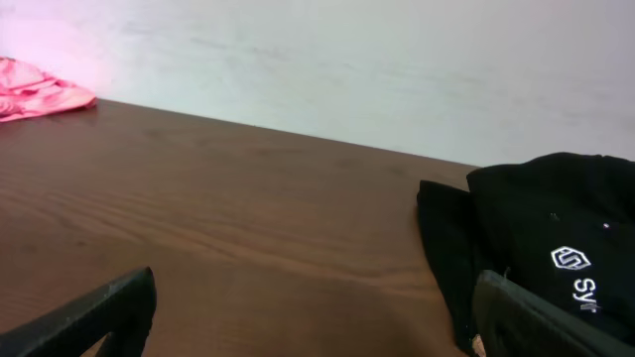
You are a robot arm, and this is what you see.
How far do I need to slide sideways to line up with the small white hexagon logo?
[A] 19.0 cm to the left
[B] 19.0 cm to the right
Answer: B
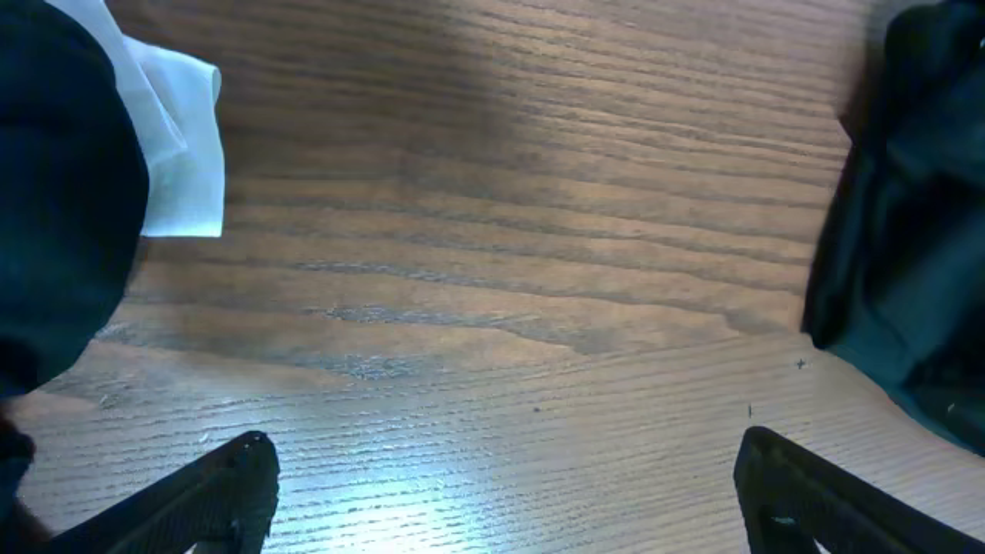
How far do I need to slide sideways to line up with the garment near (908, 231)?
[A] 20.3 cm to the right
[B] 20.3 cm to the left
Answer: A
